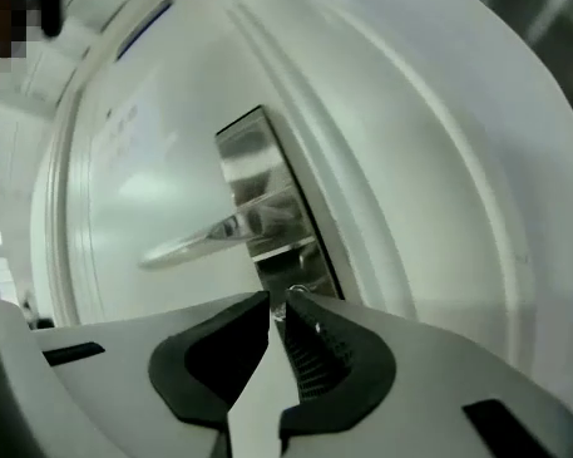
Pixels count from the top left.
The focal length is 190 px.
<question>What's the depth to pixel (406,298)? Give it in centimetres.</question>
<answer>12.2cm</answer>
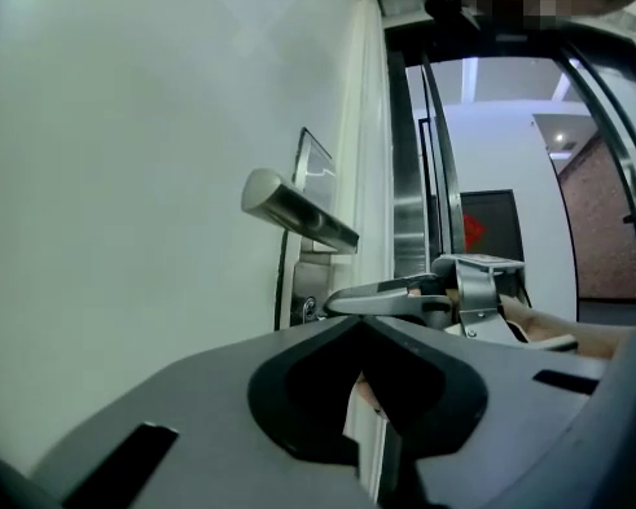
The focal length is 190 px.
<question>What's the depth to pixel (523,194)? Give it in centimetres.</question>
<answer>262.8cm</answer>
